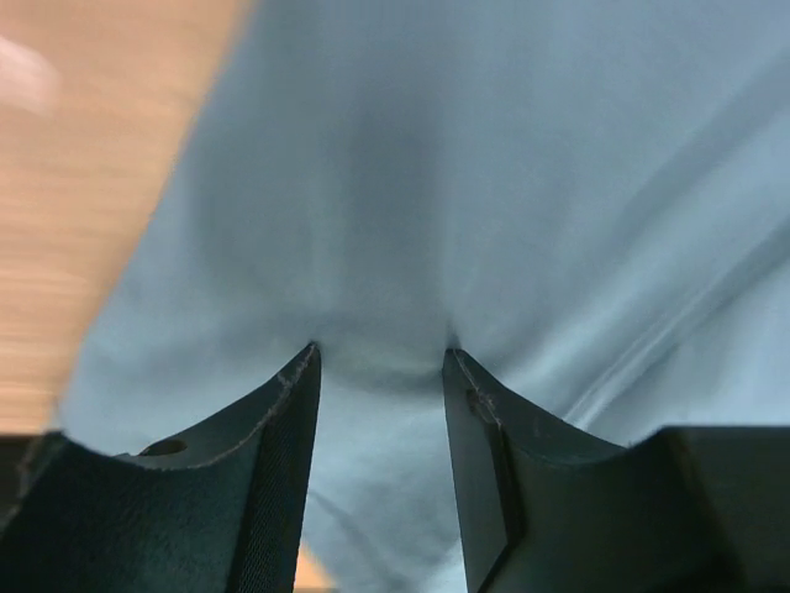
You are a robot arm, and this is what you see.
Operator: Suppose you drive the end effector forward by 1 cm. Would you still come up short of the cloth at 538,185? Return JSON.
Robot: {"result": true}
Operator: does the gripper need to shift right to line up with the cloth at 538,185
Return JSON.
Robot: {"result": true}
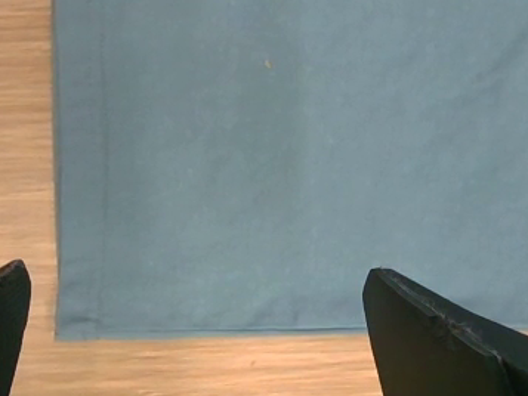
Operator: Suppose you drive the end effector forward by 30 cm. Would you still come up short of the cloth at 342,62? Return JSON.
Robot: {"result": false}
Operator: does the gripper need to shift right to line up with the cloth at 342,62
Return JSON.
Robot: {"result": true}
